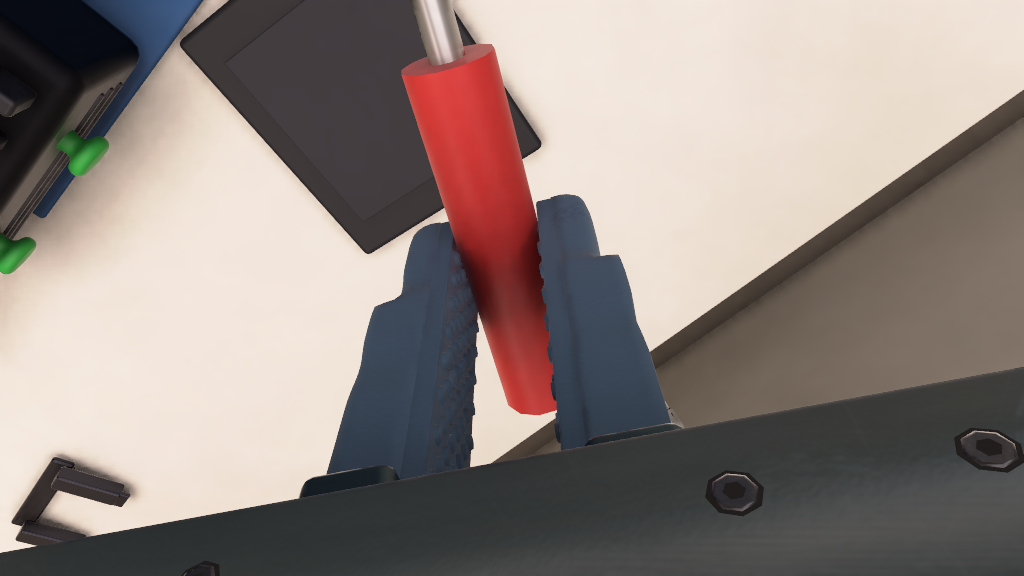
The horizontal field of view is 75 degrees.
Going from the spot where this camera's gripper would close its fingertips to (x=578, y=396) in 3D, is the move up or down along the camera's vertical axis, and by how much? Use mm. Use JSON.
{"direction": "down", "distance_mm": 24}

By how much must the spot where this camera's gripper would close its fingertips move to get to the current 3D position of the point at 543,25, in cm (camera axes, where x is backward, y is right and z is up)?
(-14.5, 1.5, 10.7)

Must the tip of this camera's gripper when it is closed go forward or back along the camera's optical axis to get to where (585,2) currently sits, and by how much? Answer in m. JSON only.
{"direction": "forward", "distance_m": 0.140}

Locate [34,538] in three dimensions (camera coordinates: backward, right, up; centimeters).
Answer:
(-46.2, -32.8, -17.2)

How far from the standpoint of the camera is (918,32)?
30.1 cm

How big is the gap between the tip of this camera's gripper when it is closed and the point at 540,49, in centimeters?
18.1

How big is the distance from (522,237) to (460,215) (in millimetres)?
13

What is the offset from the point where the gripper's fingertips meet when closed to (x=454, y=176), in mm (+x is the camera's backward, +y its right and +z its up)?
(26, -10, 12)

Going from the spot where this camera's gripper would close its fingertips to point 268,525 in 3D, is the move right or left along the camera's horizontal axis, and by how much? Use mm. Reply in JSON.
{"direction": "left", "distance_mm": 23}

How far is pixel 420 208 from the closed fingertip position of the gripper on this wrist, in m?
0.194

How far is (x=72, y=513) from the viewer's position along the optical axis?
470 mm

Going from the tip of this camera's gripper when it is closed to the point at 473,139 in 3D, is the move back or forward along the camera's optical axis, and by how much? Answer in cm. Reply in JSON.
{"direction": "back", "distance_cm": 3.0}

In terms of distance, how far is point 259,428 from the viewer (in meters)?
0.428

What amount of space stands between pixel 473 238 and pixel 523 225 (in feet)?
0.034

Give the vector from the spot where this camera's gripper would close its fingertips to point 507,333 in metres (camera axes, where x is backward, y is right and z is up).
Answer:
(0.008, 0.000, -0.019)

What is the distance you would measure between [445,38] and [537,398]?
79mm

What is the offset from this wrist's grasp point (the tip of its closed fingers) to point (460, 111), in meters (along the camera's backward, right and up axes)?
(0.033, -0.008, 0.022)

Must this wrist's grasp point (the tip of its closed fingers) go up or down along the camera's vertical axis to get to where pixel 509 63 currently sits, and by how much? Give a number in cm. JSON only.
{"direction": "up", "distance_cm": 9.3}

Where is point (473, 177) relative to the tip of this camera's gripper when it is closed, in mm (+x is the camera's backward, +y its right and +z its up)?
(27, -6, 11)

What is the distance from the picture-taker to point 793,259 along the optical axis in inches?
48.26
